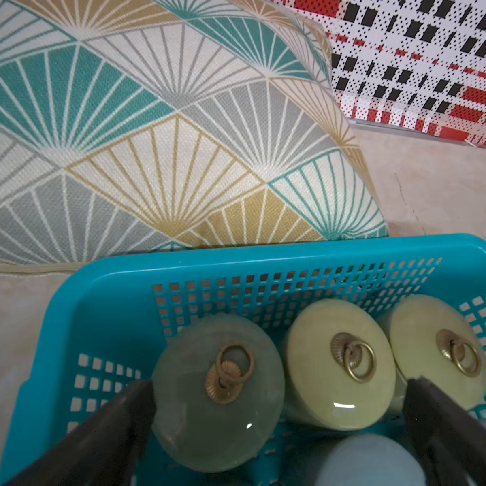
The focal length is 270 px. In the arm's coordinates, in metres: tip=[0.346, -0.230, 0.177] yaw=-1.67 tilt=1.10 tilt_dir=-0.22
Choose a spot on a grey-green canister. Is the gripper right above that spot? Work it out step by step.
Grey-green canister: pixel (217, 391)
Spot straight below the gripper: (247, 414)
Gap right in the picture ≈ -0.018 m
Gap up in the picture ≈ 0.009 m
Picture right, in the arm's axes = (cos(yaw), sin(yaw)) = (cos(-1.67), sin(-1.67)) = (-0.099, -0.995)
Picture up, in the arm's axes = (-sin(yaw), cos(yaw)) = (0.995, -0.099)
Move = gap right * picture right + gap up * picture up = -0.018 * (-0.099, -0.995) + 0.009 * (0.995, -0.099) = (0.011, 0.017) m
New position = tip + move = (0.346, -0.230) + (0.011, 0.017) = (0.357, -0.213) m
Length of the move = sqrt(0.011^2 + 0.017^2) = 0.02025 m
Lined up (within 0.02 m)? 0.02025 >= 0.02, so no
